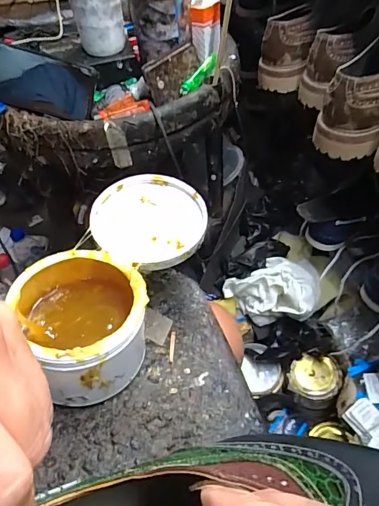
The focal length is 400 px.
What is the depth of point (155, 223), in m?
0.367
